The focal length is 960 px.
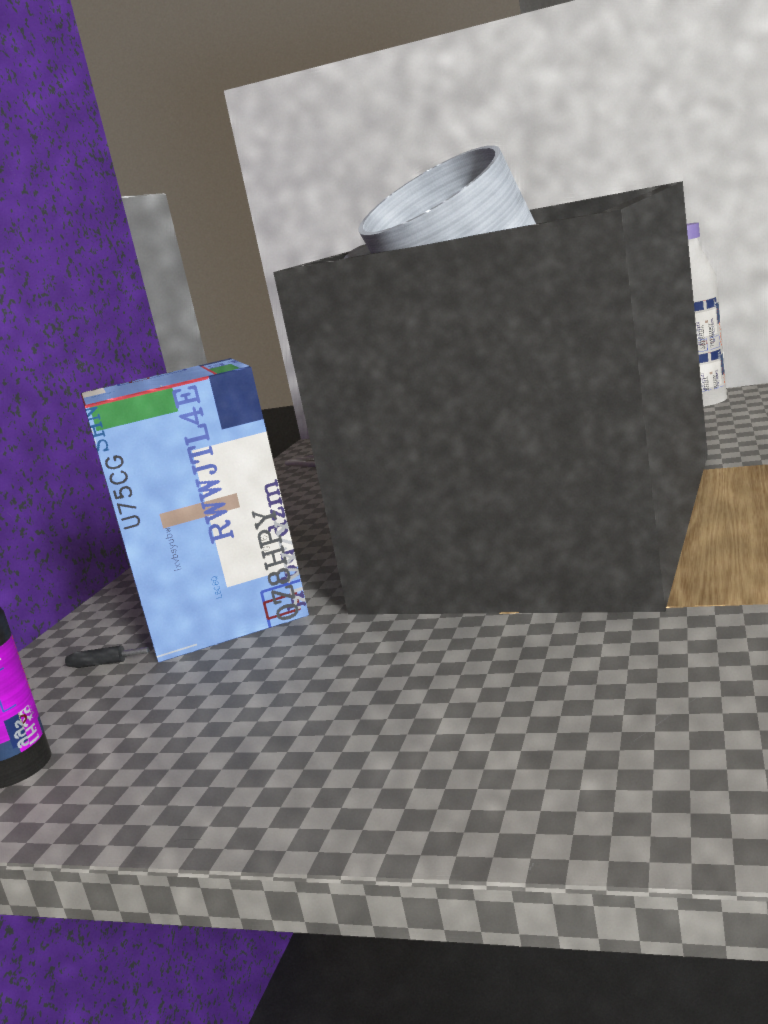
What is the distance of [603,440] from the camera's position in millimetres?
518

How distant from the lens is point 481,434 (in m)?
0.543

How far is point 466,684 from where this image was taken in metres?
0.502

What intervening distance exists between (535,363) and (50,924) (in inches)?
28.86

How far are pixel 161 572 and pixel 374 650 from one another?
0.142 metres

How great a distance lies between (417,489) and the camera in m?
0.570

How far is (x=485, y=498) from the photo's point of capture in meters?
0.556

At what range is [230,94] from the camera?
107.7cm

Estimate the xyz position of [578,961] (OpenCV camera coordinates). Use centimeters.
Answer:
(25.2, 58.3, 124.1)

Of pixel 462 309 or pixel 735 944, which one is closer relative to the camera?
pixel 735 944

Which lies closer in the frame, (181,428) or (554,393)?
(554,393)

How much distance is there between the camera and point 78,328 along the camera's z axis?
3.386 feet

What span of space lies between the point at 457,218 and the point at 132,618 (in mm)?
367

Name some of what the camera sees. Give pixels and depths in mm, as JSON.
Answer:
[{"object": "plug", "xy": [101, 656], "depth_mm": 613}]

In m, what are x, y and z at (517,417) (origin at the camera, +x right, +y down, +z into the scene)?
(0.074, -0.053, 0.531)

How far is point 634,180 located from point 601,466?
58.4cm

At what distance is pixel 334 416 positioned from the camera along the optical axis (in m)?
0.574

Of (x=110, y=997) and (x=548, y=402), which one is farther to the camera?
(x=110, y=997)
